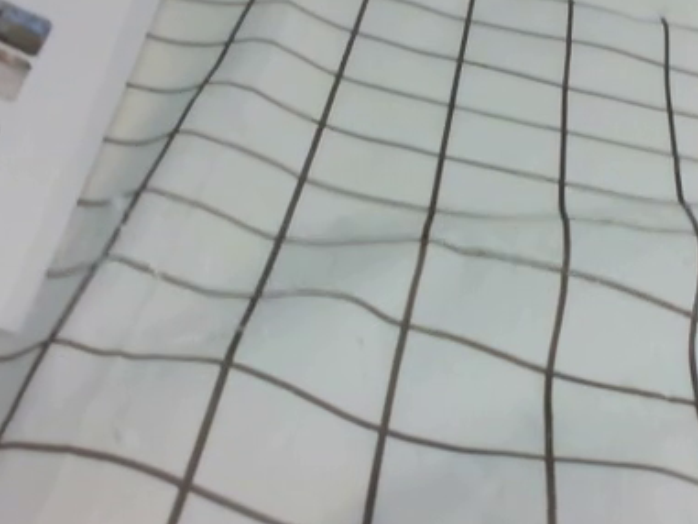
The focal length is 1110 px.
Question: camera to the spot at pixel [22, 352] distance pls
A) 51.7 centimeters B) 10.6 centimeters C) 18.0 centimeters D) 30.5 centimeters
Answer: D

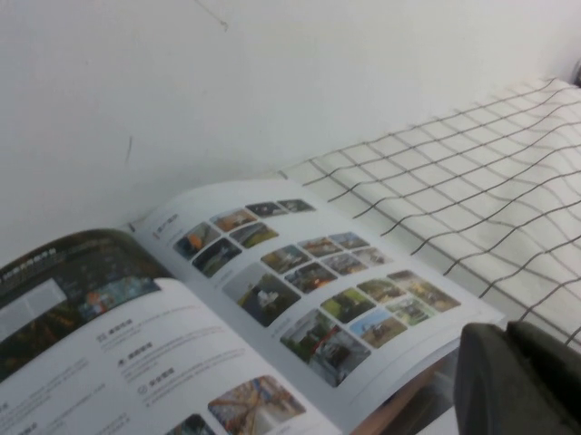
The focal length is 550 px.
Question: camera to the spot at pixel [556, 164] distance pls
A) 35.3 centimeters B) 17.1 centimeters C) 73.2 centimeters D) 151.7 centimeters
Answer: C

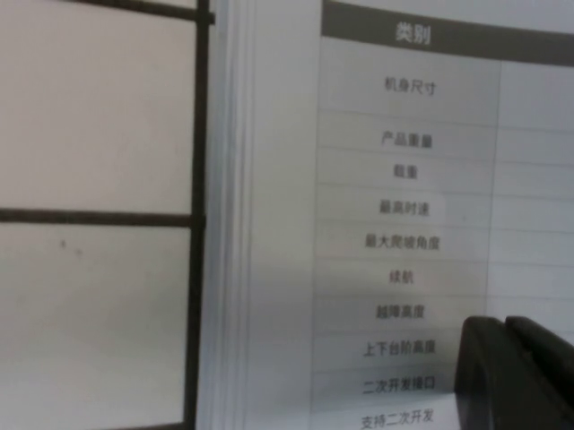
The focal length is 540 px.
Question: camera to the spot at pixel [253, 80] distance pls
A) 12.9 centimeters B) 27.1 centimeters
Answer: A

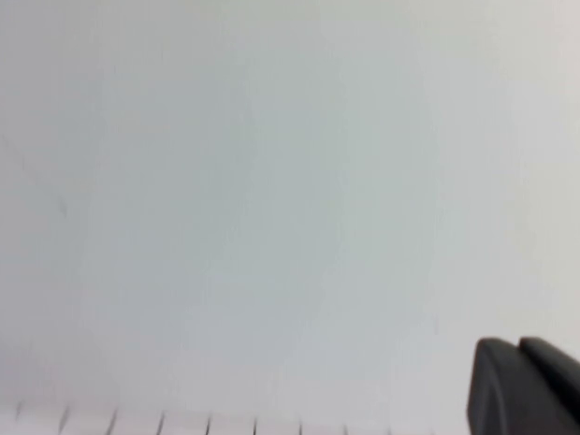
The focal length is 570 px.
Question: camera to the spot at pixel [233, 186] distance pls
A) 115.8 centimeters B) 45.4 centimeters C) 72.5 centimeters
Answer: B

